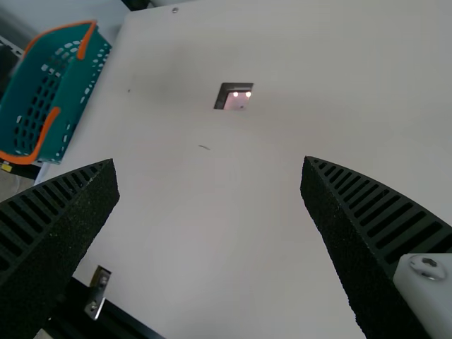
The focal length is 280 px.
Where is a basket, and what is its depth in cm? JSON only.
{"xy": [79, 99], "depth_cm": 64.5}
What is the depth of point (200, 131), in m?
0.47
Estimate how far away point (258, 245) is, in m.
0.37
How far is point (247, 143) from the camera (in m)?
0.42
